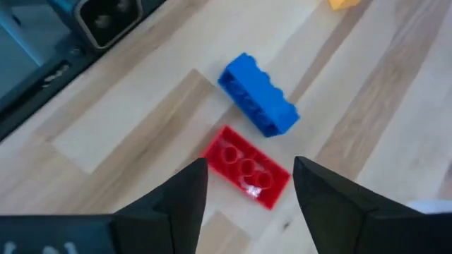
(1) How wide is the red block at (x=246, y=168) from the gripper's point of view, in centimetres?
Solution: Approximately 3.0cm.
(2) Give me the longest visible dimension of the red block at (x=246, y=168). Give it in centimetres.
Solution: 6.4cm, roughly.
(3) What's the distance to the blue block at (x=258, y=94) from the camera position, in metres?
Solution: The depth is 0.164m.
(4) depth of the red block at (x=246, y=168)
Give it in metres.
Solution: Maybe 0.166m.
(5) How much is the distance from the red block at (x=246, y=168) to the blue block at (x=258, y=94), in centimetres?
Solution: 5.4cm
